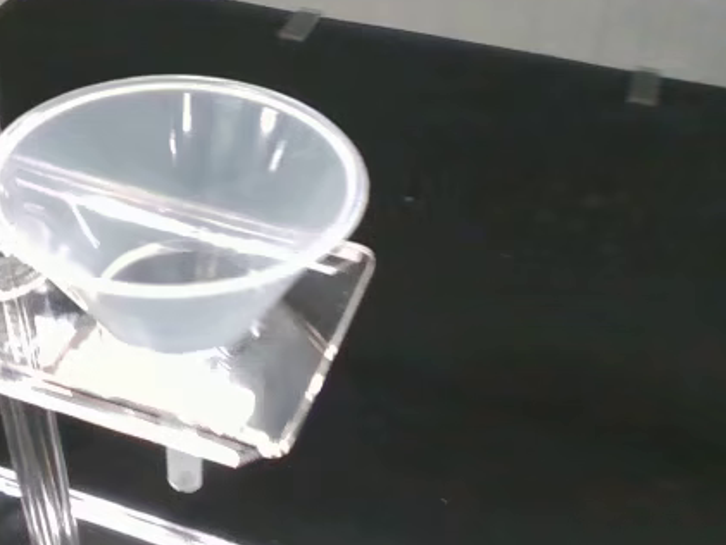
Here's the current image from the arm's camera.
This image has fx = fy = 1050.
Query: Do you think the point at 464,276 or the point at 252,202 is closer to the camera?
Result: point at 252,202
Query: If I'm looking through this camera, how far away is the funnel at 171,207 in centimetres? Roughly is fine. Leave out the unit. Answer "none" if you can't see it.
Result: 29
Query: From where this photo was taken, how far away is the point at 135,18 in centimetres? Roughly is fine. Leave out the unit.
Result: 75
